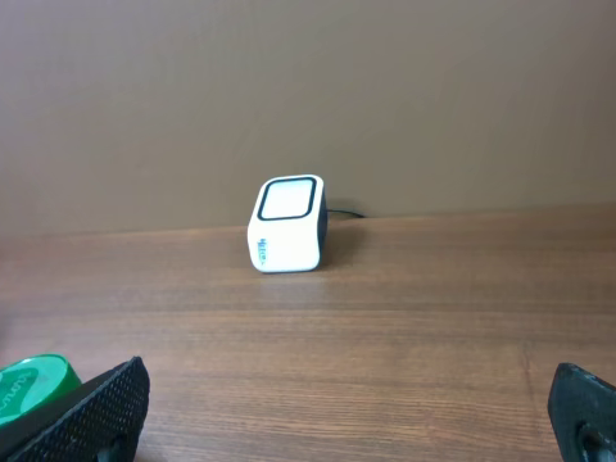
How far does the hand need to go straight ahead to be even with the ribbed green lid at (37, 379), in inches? 5.2 in
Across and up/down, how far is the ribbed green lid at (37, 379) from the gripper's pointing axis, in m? 0.205 m left / 0.130 m down
